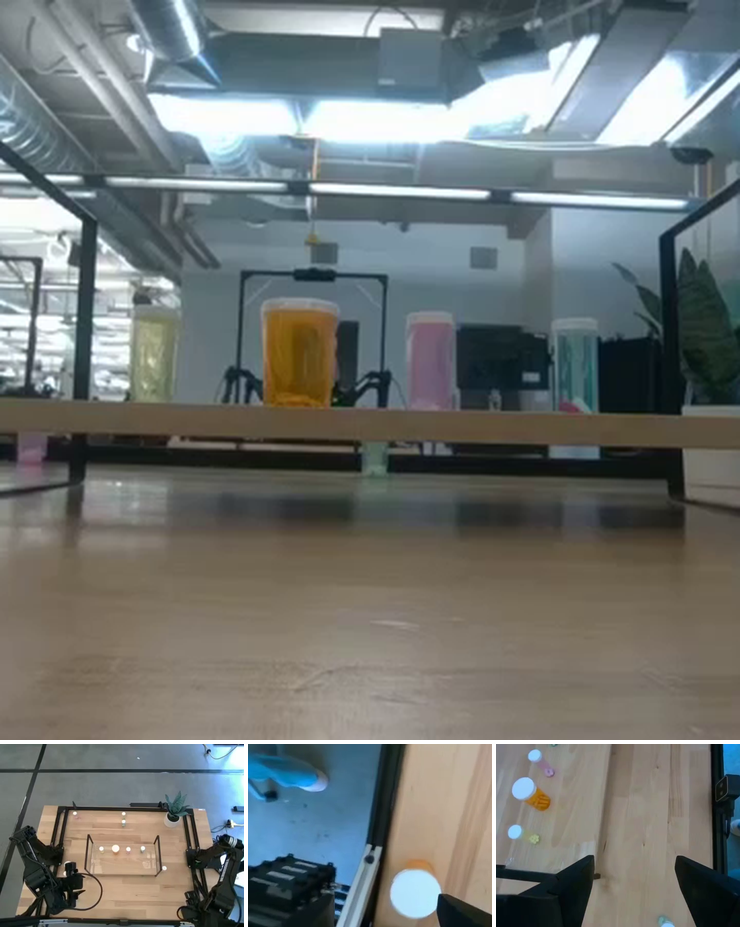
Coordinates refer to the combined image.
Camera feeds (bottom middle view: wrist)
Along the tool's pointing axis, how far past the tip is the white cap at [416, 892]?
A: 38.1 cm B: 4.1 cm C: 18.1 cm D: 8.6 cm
D
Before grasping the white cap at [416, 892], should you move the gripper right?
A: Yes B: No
A
